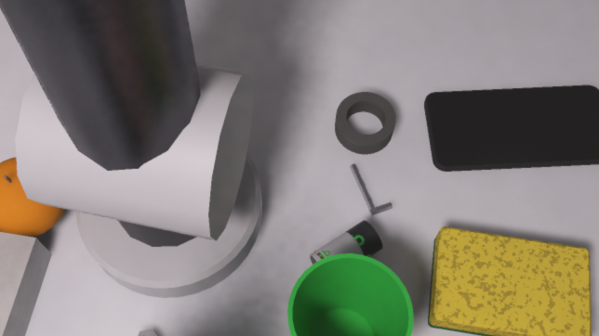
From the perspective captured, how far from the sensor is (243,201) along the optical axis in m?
0.53

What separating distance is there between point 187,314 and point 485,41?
1.154 ft

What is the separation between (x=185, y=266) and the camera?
0.50 m

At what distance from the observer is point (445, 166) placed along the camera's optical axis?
569 millimetres

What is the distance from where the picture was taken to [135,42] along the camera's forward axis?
302 millimetres

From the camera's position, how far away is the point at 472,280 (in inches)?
20.04

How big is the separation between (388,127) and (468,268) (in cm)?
13.1

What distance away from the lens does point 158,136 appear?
372 mm

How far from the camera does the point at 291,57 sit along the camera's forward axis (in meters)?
0.62

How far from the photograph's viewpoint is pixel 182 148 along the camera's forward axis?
387 mm

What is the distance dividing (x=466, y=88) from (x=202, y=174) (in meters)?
0.31

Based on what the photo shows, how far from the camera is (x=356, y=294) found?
49.6 cm

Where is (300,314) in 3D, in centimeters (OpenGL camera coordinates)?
(0.1, -9.8, -46.9)

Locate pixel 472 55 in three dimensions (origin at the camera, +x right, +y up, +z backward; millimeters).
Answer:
(154, 100, -624)

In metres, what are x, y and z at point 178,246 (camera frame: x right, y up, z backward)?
(-0.089, -0.057, -0.510)
